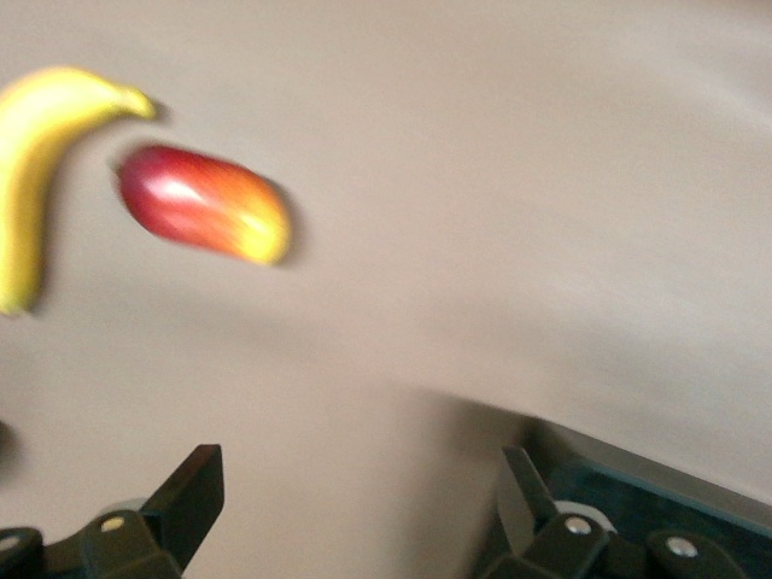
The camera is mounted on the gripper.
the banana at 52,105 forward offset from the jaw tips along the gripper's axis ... 17.4 centimeters
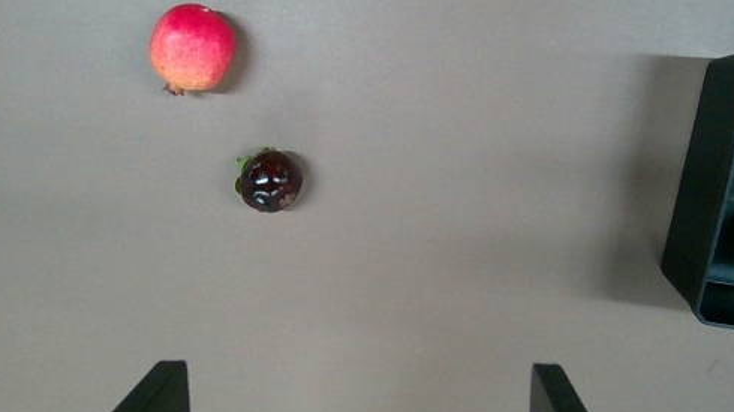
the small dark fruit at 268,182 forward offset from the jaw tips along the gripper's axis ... 39.1 centimeters
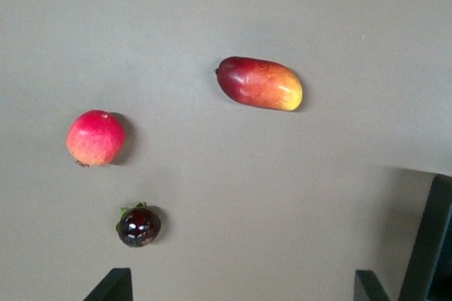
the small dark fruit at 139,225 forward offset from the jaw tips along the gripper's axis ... 37.5 centimeters
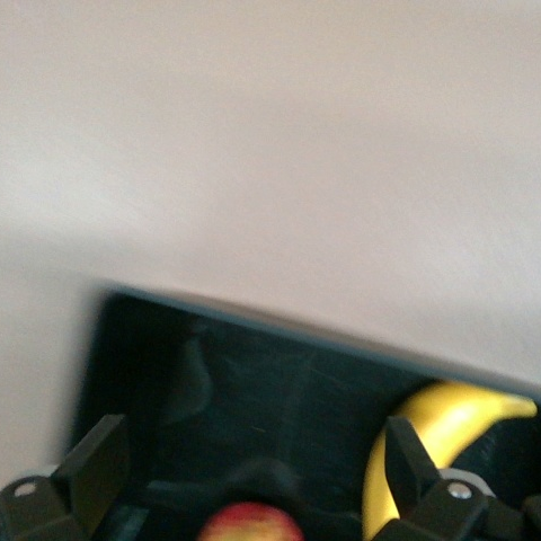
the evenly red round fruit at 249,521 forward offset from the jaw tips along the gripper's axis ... 9.7 centimeters
